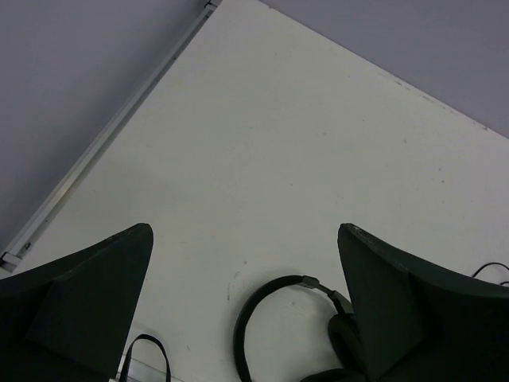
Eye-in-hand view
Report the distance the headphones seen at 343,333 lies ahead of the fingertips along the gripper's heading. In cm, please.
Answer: 3.9 centimetres.
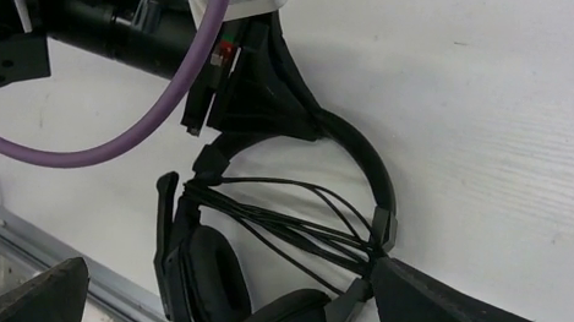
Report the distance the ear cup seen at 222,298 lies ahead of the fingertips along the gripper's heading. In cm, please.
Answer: 9.0 centimetres.
